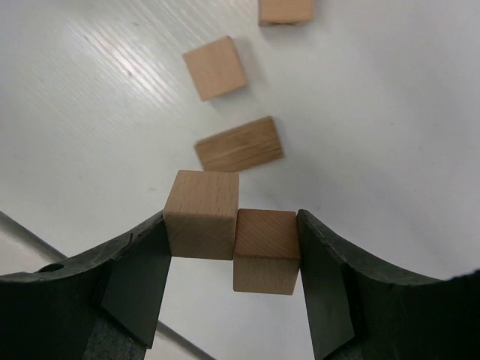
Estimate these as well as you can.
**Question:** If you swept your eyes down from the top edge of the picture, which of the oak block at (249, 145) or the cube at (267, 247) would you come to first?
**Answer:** the oak block

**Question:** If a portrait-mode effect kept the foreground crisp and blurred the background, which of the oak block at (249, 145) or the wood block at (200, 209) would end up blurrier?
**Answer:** the oak block

